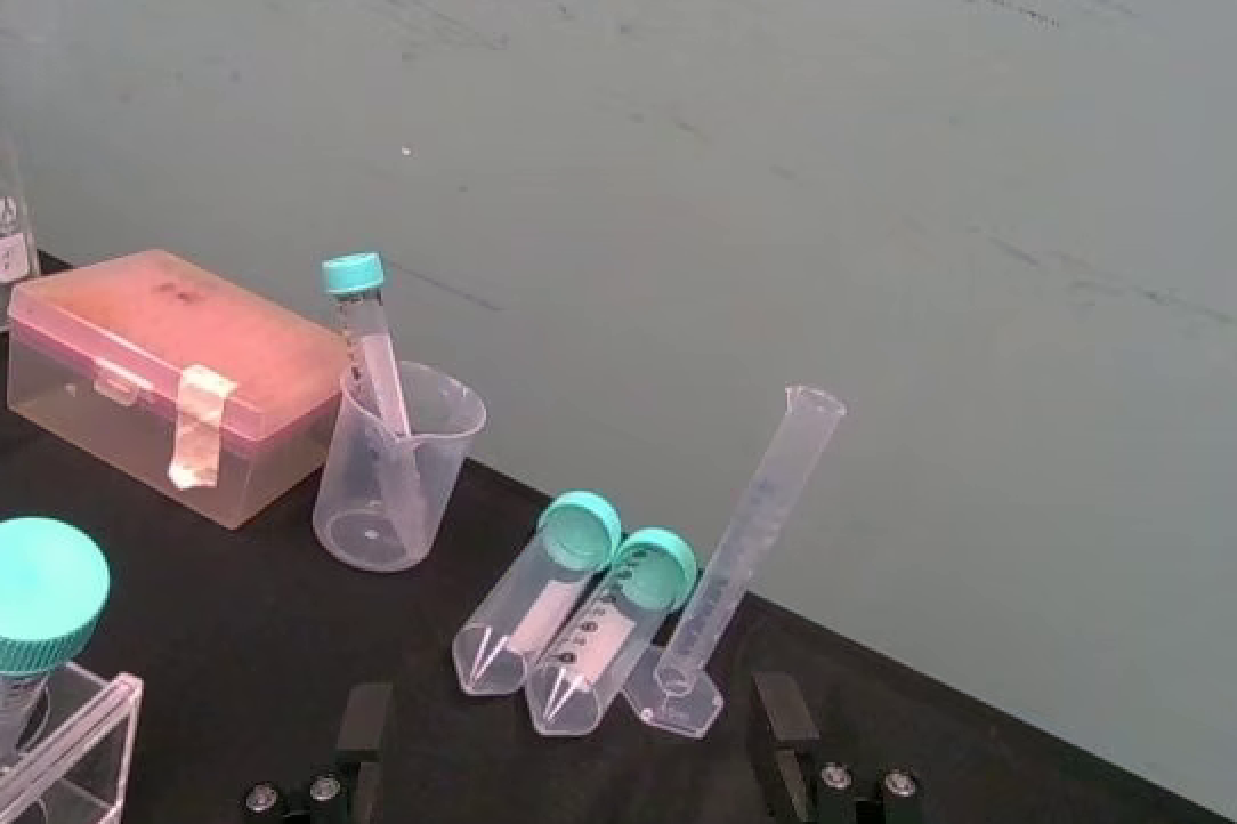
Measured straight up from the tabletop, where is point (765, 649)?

about 0.0 centimeters

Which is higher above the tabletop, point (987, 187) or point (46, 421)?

point (987, 187)

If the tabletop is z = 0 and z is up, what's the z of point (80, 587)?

about 12.7 centimeters

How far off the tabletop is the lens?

about 23.5 centimeters

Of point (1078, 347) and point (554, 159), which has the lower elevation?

point (554, 159)

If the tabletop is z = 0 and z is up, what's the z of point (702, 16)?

about 21.6 centimeters

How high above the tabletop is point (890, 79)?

about 22.1 centimeters

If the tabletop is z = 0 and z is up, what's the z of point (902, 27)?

about 25.1 centimeters

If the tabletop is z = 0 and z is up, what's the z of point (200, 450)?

about 3.1 centimeters

